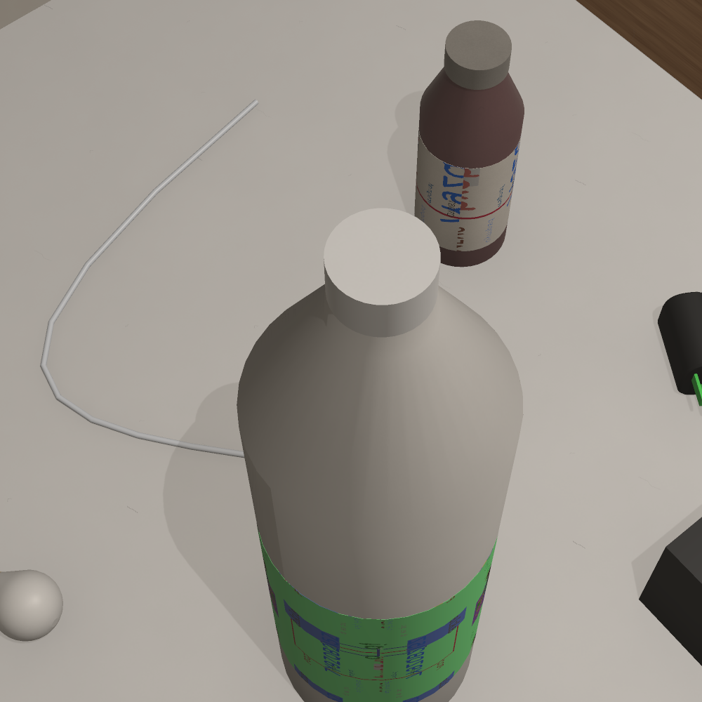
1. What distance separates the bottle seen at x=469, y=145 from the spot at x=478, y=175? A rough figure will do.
2cm
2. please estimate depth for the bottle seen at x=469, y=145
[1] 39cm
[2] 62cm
[2] 62cm
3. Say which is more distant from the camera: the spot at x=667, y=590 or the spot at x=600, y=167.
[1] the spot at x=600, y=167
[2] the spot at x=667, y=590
[1] the spot at x=600, y=167
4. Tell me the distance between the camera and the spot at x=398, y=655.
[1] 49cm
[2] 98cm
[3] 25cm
[1] 49cm
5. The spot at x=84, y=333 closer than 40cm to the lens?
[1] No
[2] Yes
[1] No
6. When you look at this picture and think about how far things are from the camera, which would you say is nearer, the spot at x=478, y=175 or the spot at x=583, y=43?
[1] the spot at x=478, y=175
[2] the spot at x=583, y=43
[1] the spot at x=478, y=175
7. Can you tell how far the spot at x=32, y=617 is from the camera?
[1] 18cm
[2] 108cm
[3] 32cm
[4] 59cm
[4] 59cm
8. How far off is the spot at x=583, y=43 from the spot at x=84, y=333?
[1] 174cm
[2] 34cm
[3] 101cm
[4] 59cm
[2] 34cm
